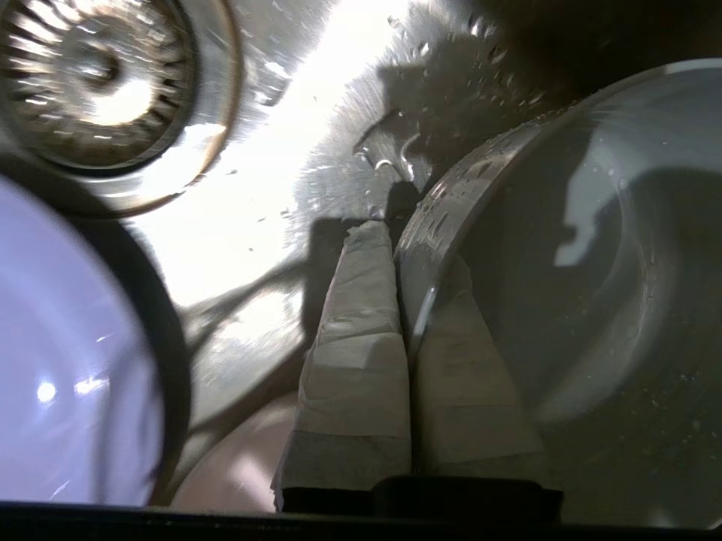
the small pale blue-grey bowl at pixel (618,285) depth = 19.4 centimetres
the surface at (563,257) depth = 18.8 centimetres
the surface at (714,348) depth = 17.8 centimetres
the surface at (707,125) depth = 14.6 centimetres
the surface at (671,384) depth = 18.5 centimetres
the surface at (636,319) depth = 19.5 centimetres
